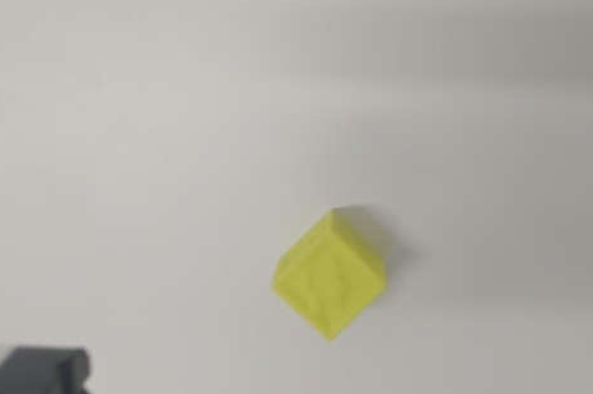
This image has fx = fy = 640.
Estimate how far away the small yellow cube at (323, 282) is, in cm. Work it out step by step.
Actual span ≈ 6.6 cm
Endpoints: (297, 309), (366, 240)
Apparent span = √((366 - 297)² + (309 - 240)²) = 98 px
Depth = focal length · actual span / apparent span = 640 · 6.6 / 98 = 43.1 cm
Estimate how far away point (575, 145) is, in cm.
43.6
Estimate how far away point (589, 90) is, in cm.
42.8
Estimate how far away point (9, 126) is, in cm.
42.7
